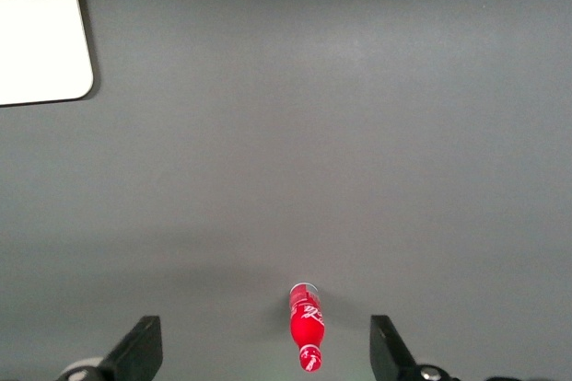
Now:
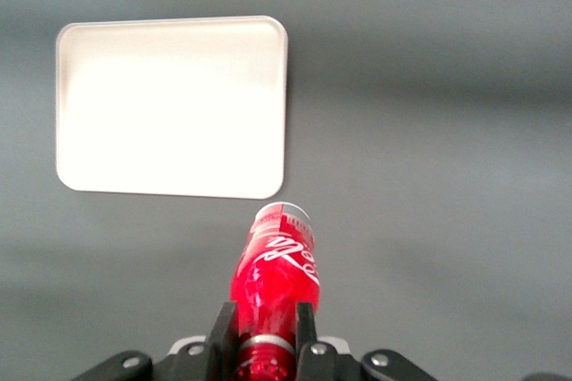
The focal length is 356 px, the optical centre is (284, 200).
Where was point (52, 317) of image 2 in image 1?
out of view
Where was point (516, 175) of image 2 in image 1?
[307, 54]
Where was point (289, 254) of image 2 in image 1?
moved
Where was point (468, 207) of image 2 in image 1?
[271, 89]
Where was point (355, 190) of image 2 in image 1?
[170, 86]
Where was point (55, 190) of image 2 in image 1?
out of view
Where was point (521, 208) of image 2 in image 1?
[315, 83]
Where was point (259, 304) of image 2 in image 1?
moved
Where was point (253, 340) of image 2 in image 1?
moved
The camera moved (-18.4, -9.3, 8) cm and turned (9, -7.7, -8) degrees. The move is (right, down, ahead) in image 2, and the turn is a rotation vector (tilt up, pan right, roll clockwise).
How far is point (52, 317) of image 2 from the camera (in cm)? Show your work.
Same point in image 1: out of view, so can't triangulate
Depth ≈ 60.3 cm
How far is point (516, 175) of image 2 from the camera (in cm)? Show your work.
Same point in image 1: (307, 54)
Lens distortion: small
Without the rotation = (307, 54) rotated by (-9, 7.7, 8) degrees = (369, 121)
Shift in x = 369 − 516 = -147 px
Pixels from centre = 369 − 284 = 85 px
Depth = (focal length × move right − pixels from centre × move ahead) ÷ shift = (356 × (-18.4) − 85 × 8) ÷ (-147) = (-6550.4 − 680) ÷ (-147) = -7230.4 ÷ (-147) = 49.2 cm
